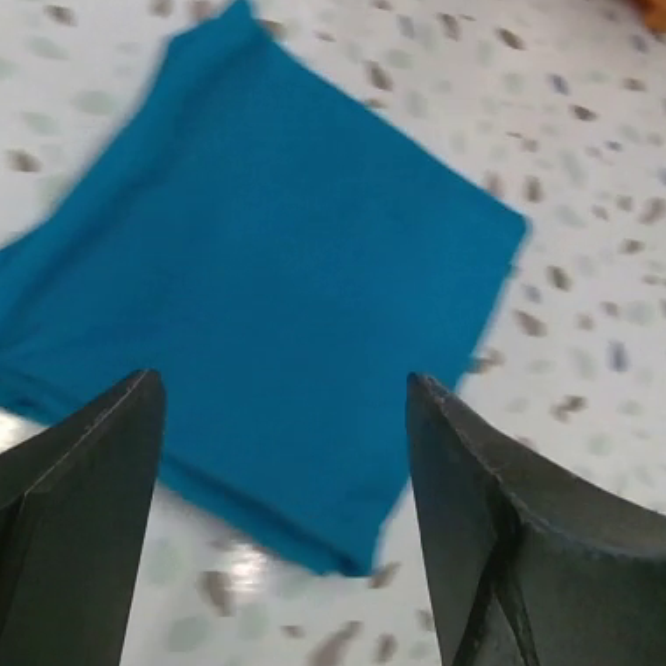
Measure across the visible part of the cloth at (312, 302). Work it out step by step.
True span ≈ 21.4 cm
Edges: (80, 181), (457, 378)
Span in pixels = sqrt((457 - 80)^2 + (378 - 181)^2) = 425 px
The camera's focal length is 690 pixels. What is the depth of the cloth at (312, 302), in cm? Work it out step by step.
Depth = focal length * true span / span in pixels = 690 * 21.4 / 425 = 34.7 cm
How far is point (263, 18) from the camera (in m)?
0.383
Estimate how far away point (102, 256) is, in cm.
30.9
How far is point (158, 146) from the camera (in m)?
0.334
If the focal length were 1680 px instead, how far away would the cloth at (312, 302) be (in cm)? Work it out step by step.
Depth = focal length * true span / span in pixels = 1680 * 21.4 / 425 = 84.6 cm
